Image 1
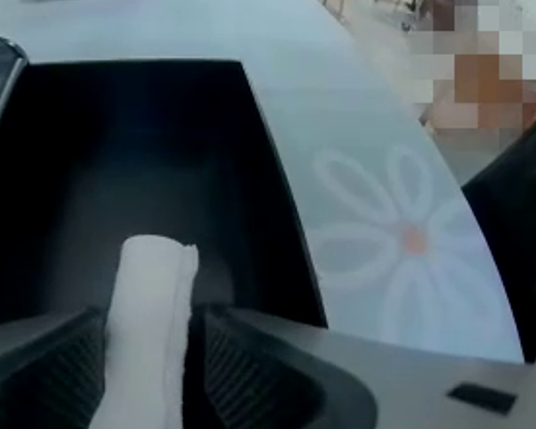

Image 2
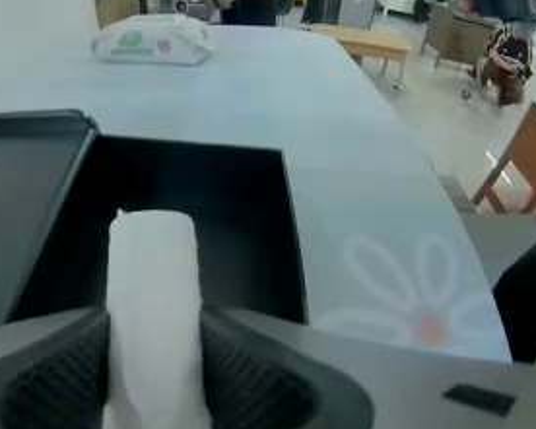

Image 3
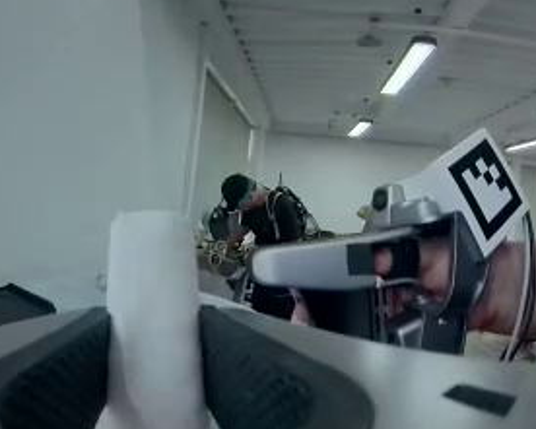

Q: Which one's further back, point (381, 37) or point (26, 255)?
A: point (381, 37)
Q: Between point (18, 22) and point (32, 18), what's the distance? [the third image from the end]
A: 1.9 cm
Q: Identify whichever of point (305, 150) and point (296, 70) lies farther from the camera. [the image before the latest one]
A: point (296, 70)
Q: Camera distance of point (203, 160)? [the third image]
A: 314.8 cm
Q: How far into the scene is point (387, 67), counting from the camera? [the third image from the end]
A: 187.2 cm
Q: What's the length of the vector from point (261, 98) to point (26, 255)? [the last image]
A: 453.1 cm
